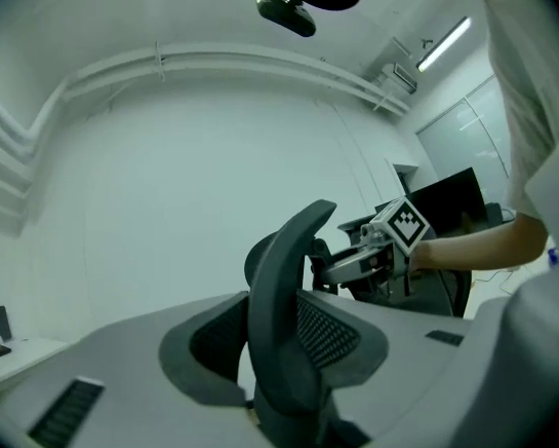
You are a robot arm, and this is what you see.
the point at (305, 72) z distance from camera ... 126.6 centimeters
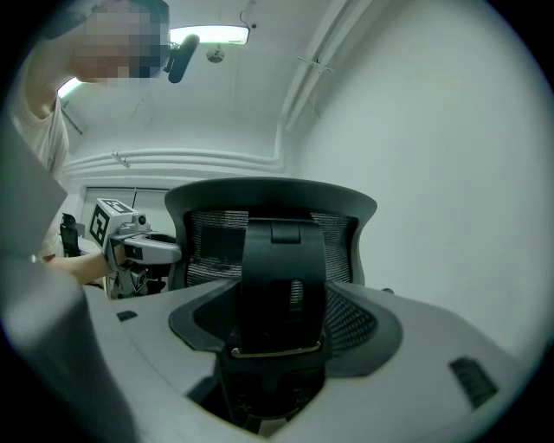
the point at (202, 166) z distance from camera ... 165.6 centimeters
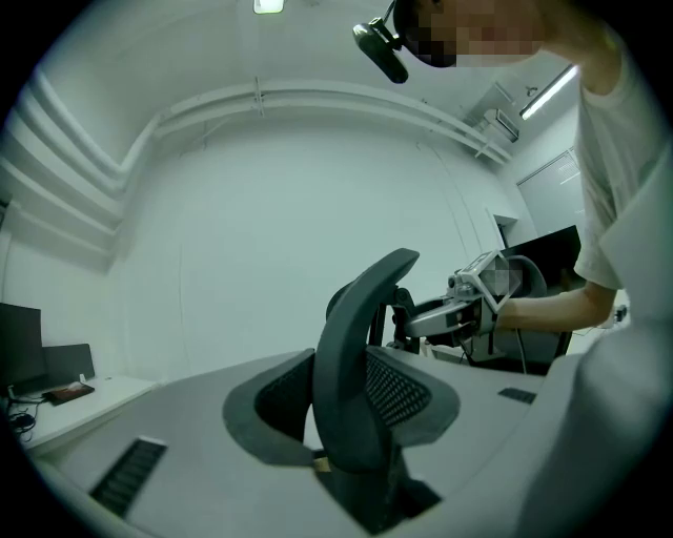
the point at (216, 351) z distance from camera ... 76.1 centimeters
